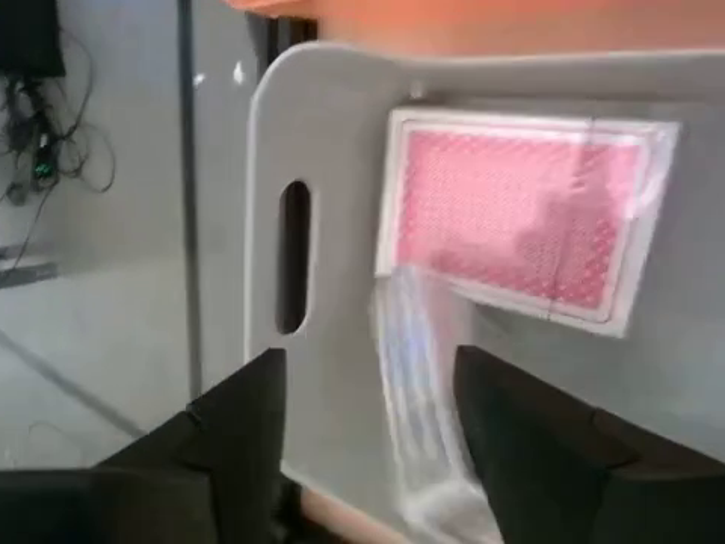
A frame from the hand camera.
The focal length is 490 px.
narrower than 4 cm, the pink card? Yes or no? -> no
